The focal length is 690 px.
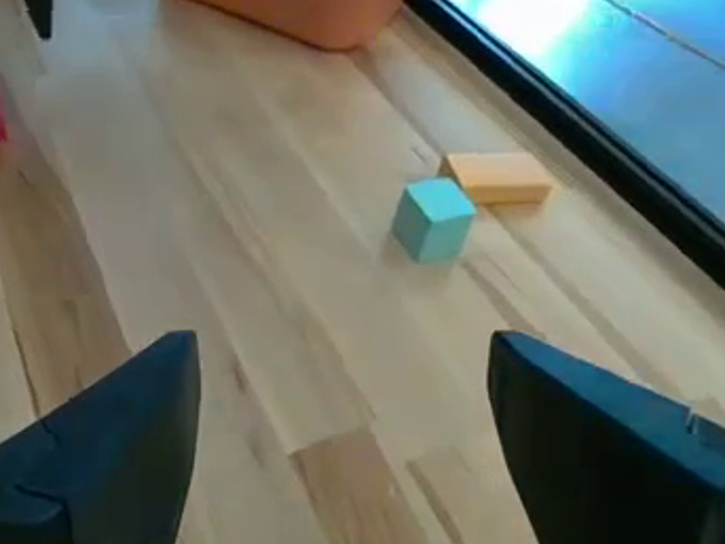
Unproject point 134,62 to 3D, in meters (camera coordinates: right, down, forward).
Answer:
(-0.153, -0.141, 0.445)

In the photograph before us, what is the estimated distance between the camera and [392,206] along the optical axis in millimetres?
398

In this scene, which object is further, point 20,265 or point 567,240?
point 567,240

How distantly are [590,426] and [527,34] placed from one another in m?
2.750

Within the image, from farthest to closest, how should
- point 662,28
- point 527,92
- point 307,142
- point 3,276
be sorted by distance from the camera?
1. point 662,28
2. point 527,92
3. point 307,142
4. point 3,276

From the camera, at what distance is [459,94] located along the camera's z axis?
0.501m

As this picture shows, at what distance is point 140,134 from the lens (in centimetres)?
39.4

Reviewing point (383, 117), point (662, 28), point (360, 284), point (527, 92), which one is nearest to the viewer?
point (360, 284)

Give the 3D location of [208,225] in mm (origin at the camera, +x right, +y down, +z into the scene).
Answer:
(-81, -24, 355)

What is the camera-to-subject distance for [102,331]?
0.971 ft

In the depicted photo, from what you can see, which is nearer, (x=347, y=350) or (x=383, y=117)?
(x=347, y=350)

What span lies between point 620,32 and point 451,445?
284.5 centimetres

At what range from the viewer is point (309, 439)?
285mm

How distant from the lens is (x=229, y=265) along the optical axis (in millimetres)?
340

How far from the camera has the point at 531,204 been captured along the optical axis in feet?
1.404

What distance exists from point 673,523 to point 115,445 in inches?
2.12

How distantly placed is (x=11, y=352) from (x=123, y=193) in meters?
0.112

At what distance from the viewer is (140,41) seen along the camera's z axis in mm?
463

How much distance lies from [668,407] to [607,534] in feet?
0.052

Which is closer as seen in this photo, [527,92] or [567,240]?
[567,240]

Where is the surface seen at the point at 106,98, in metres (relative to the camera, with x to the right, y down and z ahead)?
(-0.159, -0.108, 0.411)

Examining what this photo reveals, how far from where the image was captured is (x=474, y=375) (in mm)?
327

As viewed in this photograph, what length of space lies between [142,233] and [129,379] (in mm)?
272
